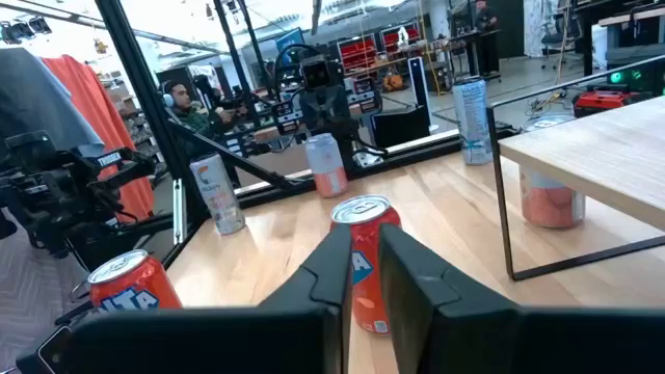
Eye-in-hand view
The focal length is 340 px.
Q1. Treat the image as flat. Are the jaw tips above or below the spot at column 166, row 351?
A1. Above

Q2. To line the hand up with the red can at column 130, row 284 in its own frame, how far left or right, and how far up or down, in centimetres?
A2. Left by 19.8 cm; down by 13.6 cm

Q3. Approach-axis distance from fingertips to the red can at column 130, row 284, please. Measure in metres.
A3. 0.162 m

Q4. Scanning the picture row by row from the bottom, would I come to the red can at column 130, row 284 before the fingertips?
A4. Yes

